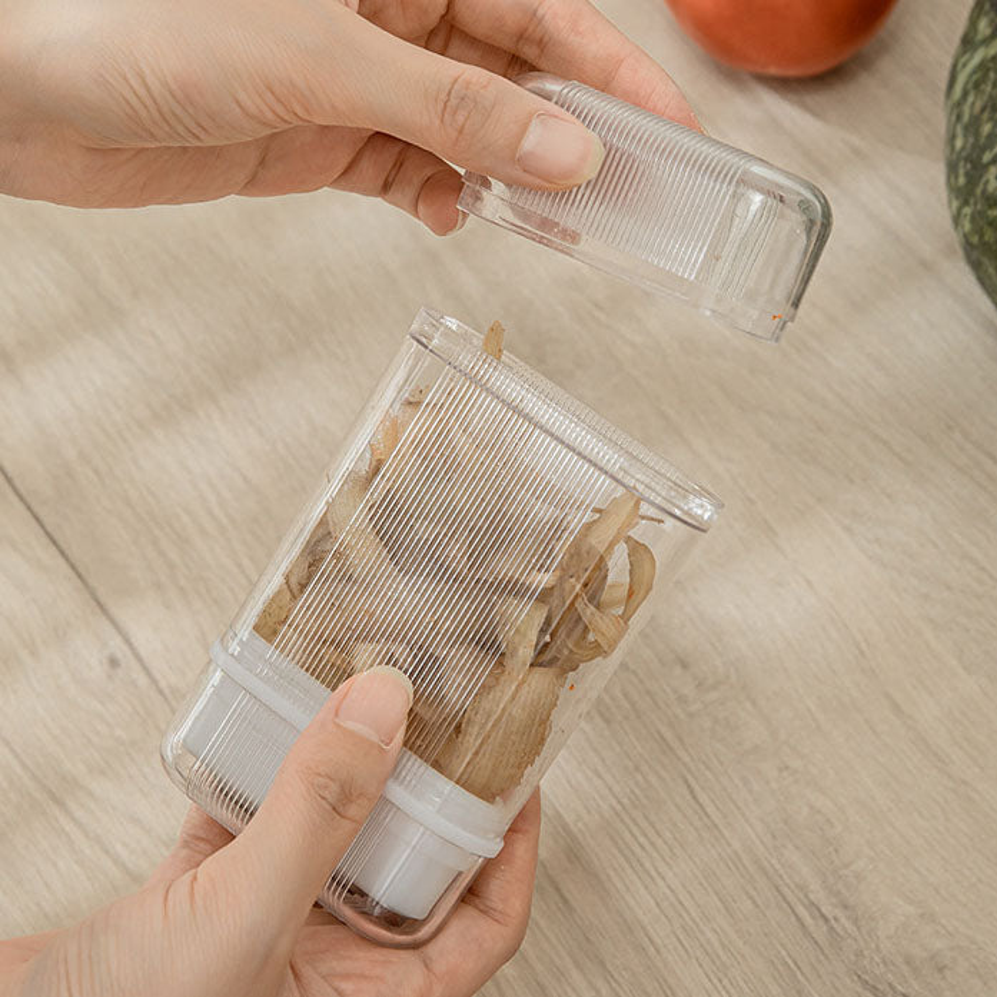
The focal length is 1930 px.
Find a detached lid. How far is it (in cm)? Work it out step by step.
Pixel: (673, 213)
Edges: (467, 173), (816, 265)
Size in pixels = √((816 − 467)² + (265 − 173)²) = 361 px
True size ≈ 8.3 cm
Distance from the camera = focal length × true size ÷ size in pixels = 1930 × 8.3 ÷ 361 = 44.4 cm
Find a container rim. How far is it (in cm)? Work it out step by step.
Pixel: (570, 414)
Edges: (415, 316), (715, 519)
Size in pixels = √((715 − 415)² + (519 − 316)²) = 362 px
True size ≈ 8.2 cm
Distance from the camera = focal length × true size ÷ size in pixels = 1930 × 8.2 ÷ 362 = 43.7 cm
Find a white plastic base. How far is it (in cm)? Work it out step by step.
Pixel: (398, 821)
Edges: (200, 698), (469, 867)
Size in pixels = √((469 − 200)² + (867 − 698)²) = 318 px
True size ≈ 7.2 cm
Distance from the camera = focal length × true size ÷ size in pixels = 1930 × 7.2 ÷ 318 = 43.7 cm
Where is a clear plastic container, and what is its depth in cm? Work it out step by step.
Pixel: (447, 602)
Edges: (322, 903), (567, 396)
Size in pixels = √((567 − 322)² + (903 − 396)²) = 563 px
True size ≈ 12.7 cm
Distance from the camera = focal length × true size ÷ size in pixels = 1930 × 12.7 ÷ 563 = 43.5 cm
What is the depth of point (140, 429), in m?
0.560
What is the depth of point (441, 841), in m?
0.434
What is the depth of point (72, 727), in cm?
52.8
